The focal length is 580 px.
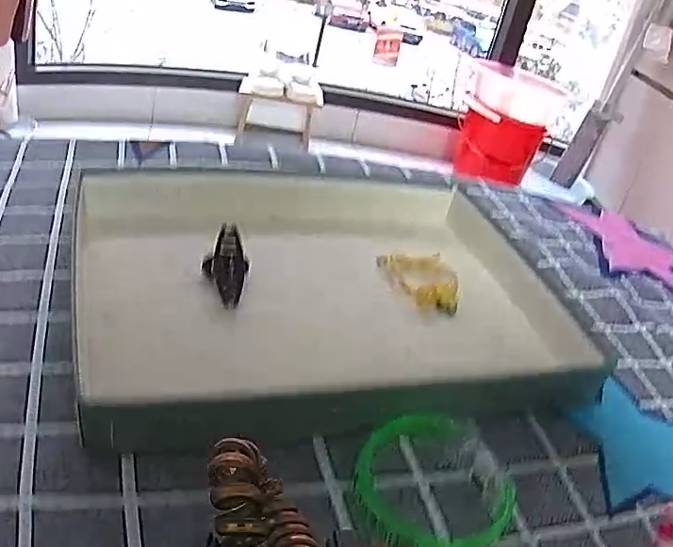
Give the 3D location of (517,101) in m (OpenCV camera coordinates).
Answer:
(0.628, -0.617, 1.902)

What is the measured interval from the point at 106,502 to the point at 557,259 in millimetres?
416

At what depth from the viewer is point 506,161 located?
2.006 m

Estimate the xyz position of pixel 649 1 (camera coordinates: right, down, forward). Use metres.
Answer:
(1.205, -1.109, 1.839)

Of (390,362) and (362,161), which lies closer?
(390,362)

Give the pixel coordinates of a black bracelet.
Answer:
(226, 265)

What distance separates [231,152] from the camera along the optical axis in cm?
49.4

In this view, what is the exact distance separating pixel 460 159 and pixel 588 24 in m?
0.846

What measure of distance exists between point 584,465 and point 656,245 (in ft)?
1.428

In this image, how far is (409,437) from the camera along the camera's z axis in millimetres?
271

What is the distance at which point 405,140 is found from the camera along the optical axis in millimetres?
2209

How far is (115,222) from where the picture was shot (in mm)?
365

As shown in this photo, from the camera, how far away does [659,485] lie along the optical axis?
29.0 centimetres

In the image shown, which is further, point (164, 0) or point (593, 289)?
point (164, 0)

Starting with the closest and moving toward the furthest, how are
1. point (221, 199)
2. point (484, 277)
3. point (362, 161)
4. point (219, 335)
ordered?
point (219, 335)
point (221, 199)
point (484, 277)
point (362, 161)

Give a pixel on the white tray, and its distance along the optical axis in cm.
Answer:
(531, 283), 38.8 cm

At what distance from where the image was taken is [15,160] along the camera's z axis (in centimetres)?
41.9

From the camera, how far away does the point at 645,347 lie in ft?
1.353

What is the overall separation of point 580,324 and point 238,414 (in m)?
0.230
